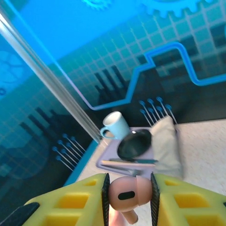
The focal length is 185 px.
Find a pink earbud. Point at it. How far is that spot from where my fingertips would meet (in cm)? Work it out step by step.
Where the fingertips would meet: pixel (130, 183), depth ≈ 9.3 cm
Pink earbud: pixel (127, 194), depth ≈ 8.2 cm
Forward = object depth - fingertip depth = 8.2 - 9.3 = -1.1 cm
Right of the fingertips ≈ -0.1 cm
Down from the fingertips ≈ 0.1 cm
Distance = √(forward² + right² + down²) = √((-1.1)² + (-0.1)² + 0.1²) = 1.1 cm
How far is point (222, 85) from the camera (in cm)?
52.4
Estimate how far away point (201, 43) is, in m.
0.472
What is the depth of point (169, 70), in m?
0.562
